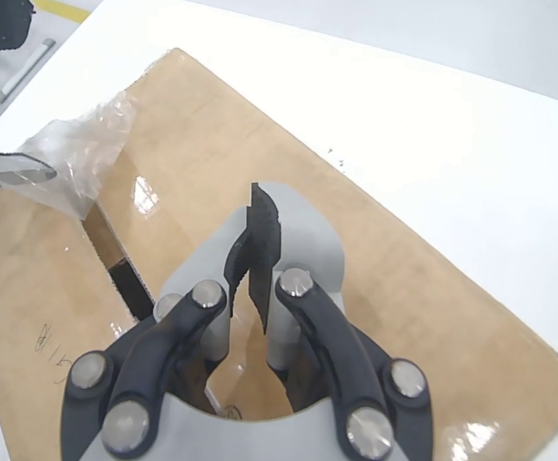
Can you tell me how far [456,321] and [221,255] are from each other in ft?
0.329

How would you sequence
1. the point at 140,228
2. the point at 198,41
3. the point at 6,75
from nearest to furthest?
the point at 140,228
the point at 198,41
the point at 6,75

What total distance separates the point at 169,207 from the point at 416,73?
326 millimetres

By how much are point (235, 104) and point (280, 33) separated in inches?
12.04

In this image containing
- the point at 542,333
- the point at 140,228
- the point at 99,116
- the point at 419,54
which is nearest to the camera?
the point at 140,228

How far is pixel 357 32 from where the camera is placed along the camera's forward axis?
1.157 m

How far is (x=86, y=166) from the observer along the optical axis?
20.4 centimetres

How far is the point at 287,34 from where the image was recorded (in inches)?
17.02

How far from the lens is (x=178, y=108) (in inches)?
8.43

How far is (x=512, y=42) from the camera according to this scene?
39.21 inches

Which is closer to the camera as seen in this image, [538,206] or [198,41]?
[538,206]

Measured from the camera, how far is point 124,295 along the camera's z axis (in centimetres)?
17.4

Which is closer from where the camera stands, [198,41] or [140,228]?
[140,228]

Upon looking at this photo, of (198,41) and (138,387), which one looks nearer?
(138,387)

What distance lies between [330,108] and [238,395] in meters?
0.327

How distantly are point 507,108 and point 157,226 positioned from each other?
0.352m

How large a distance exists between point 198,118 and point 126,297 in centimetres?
11.9

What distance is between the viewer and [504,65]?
0.979 metres

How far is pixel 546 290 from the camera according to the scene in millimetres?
270

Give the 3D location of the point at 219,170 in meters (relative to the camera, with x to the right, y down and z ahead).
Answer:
(-0.037, -0.035, 0.187)

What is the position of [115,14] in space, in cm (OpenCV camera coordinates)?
(-32.1, -41.9, 56.9)

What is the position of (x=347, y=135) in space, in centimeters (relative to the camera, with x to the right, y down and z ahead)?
(7.3, -10.5, 36.0)

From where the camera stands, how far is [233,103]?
203 mm
